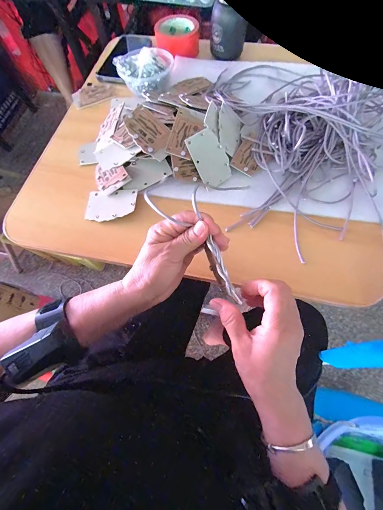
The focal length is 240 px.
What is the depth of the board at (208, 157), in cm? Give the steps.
Edges: (197, 132), (222, 184)
Real size ≈ 9.3 cm
Size in the image = sqrt((222 - 197)^2 + (184 - 132)^2) = 58 px
Depth = focal length * real size / size in the image = 240 * 9.3 / 58 = 38.5 cm
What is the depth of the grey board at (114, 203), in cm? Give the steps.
Edges: (86, 208), (135, 204)
Real size ≈ 8.2 cm
Size in the image = sqrt((135 - 86)^2 + (208 - 204)^2) = 49 px
Depth = focal length * real size / size in the image = 240 * 8.2 / 49 = 40.2 cm
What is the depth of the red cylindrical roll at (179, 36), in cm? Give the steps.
Edges: (154, 36), (199, 36)
Real size ≈ 10.3 cm
Size in the image = 199 - 154 = 45 px
Depth = focal length * real size / size in the image = 240 * 10.3 / 45 = 54.9 cm
